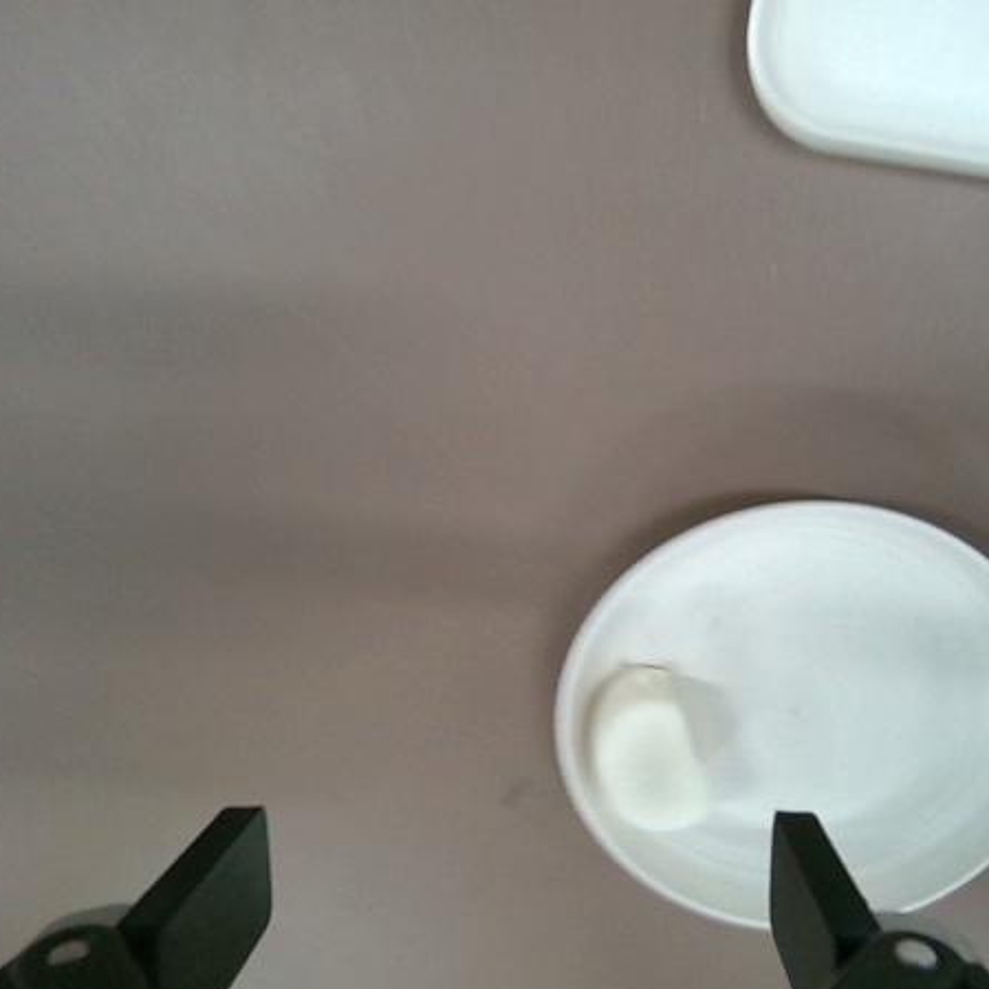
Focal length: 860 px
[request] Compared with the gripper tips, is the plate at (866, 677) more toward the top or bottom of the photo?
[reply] top
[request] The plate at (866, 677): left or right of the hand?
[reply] right
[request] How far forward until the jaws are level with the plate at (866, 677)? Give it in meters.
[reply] 0.190
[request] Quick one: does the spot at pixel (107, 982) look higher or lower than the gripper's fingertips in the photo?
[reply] lower
